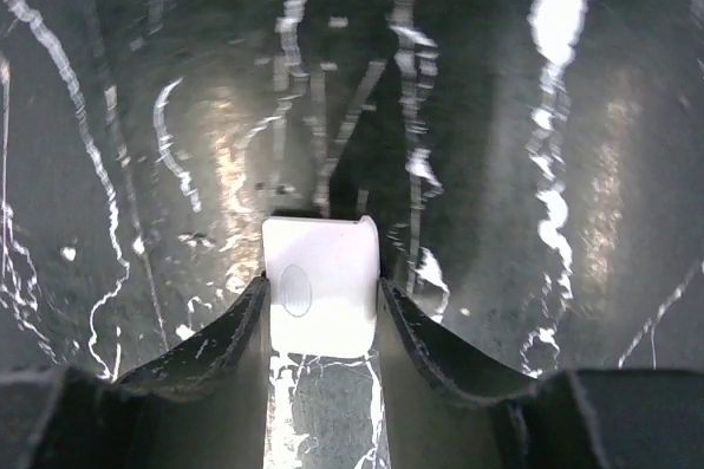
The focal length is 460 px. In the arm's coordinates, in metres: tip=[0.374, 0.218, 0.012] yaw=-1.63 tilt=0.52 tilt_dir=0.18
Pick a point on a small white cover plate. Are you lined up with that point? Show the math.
Small white cover plate: pixel (323, 262)
Going straight down, the gripper lands at: (328, 293)
Error right in the image ≈ -0.002 m
Error up in the image ≈ 0.012 m
Image right, in the arm's axes = (cos(yaw), sin(yaw)) = (cos(-1.63), sin(-1.63)) = (-0.059, -0.998)
Image up, in the arm's axes = (-sin(yaw), cos(yaw)) = (0.998, -0.059)
Move = error right × image right + error up × image up = -0.002 × (-0.059, -0.998) + 0.012 × (0.998, -0.059) = (0.012, 0.001) m
Goal = tip + move = (0.374, 0.218) + (0.012, 0.001) = (0.386, 0.219) m
Length of the move = √(0.012² + 0.001²) = 0.012 m
Lined up (within 0.02 m)? 0.012 < 0.02, so yes
